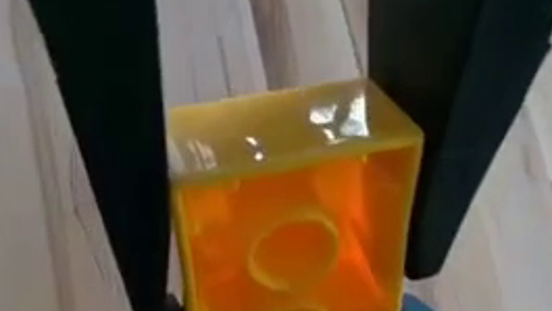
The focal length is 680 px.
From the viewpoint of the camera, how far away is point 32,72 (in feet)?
0.801

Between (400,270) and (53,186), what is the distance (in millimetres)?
168

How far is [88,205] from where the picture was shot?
0.768 feet

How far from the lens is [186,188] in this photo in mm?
83

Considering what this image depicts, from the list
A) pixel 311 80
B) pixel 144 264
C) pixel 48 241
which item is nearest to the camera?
pixel 144 264

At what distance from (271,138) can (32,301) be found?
0.524 feet

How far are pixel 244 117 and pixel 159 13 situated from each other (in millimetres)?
195

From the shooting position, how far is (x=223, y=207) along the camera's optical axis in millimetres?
84

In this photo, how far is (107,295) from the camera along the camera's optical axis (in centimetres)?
22.5

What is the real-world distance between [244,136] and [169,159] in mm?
10

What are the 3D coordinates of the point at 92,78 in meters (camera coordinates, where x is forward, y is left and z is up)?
(0.073, 0.020, 0.008)

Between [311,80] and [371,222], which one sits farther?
[311,80]

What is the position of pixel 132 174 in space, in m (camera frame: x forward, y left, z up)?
(0.080, 0.017, -0.002)

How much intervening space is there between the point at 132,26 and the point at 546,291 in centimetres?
27.3

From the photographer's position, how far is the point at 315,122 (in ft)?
0.292

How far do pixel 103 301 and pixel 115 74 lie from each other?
16.7 cm

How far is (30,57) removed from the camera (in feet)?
0.807

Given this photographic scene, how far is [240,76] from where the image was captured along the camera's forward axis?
0.277 meters

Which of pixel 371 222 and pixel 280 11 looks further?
pixel 280 11

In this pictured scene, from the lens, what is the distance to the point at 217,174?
0.083 m

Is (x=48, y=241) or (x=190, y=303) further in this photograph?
(x=48, y=241)

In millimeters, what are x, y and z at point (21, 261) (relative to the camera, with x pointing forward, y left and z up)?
(218, 86, -36)

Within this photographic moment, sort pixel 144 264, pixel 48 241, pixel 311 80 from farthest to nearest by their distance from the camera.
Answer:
pixel 311 80
pixel 48 241
pixel 144 264
